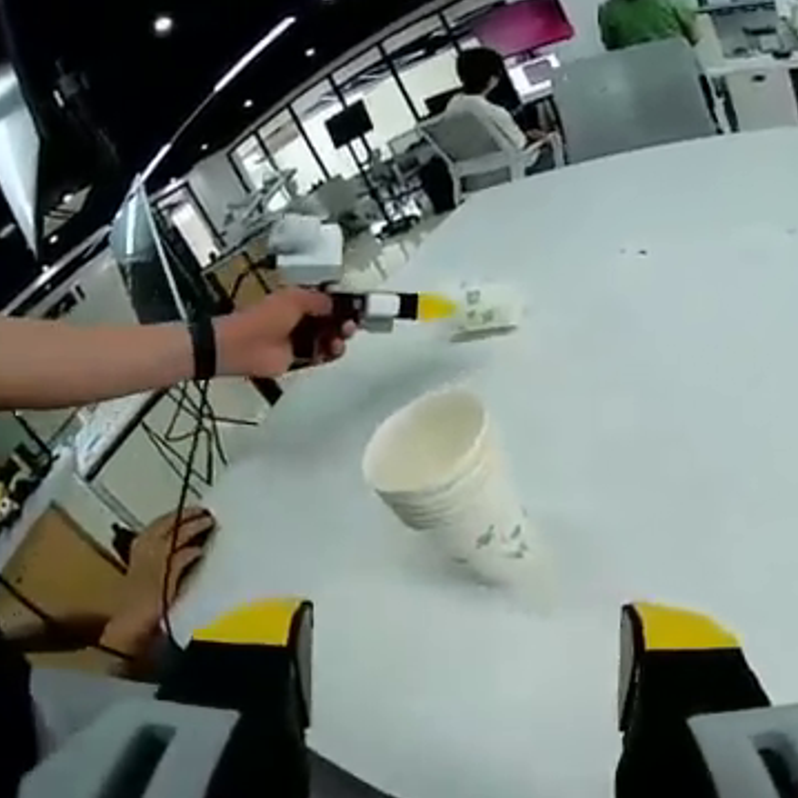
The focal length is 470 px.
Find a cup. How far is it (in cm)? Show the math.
Position in the image: (412, 461)
Edge pixels: (410, 402), (473, 573)
Size in the image = √((473 − 410)² + (573 − 402)²) = 182 px
Physical size ≈ 11.1 cm
Depth = focal length × physical size / size in the image = 470 × 11.1 / 182 = 28.7 cm
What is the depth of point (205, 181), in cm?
517.2
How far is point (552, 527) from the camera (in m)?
0.300
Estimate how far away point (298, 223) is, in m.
0.407
